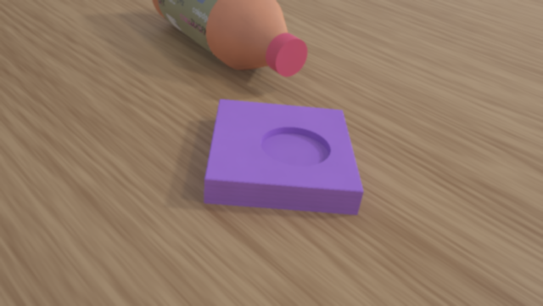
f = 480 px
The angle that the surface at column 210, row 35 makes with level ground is 87 deg.
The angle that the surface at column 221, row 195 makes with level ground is 90 deg.
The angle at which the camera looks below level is 34 deg.
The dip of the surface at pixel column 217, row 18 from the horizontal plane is 65 deg.
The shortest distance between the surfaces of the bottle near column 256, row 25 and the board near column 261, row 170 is 3.8 cm.
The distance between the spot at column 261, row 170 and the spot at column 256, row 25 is 14.6 cm.
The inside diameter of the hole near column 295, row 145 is 4.3 cm.
